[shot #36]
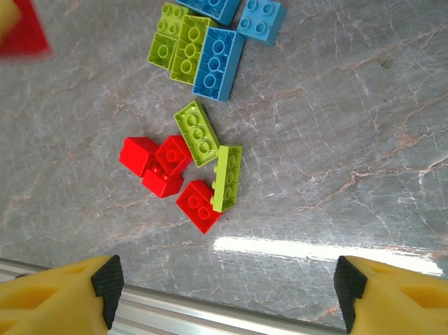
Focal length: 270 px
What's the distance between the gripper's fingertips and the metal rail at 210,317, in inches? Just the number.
10.4

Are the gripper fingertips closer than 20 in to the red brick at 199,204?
Yes

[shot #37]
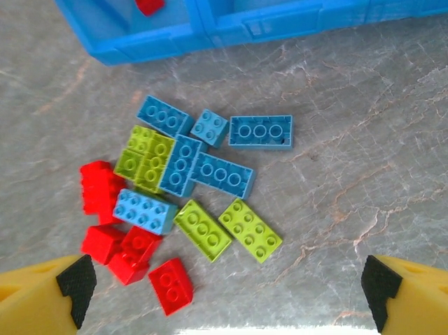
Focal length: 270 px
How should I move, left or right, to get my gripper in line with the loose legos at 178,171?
left

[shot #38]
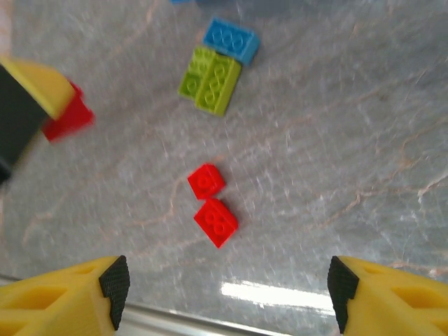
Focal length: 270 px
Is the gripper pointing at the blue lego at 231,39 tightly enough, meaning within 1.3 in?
No

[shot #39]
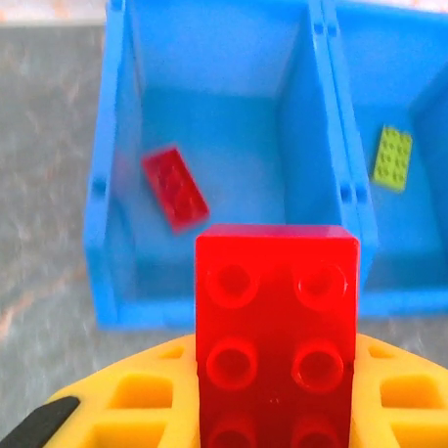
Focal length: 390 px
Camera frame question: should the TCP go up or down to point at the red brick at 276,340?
up

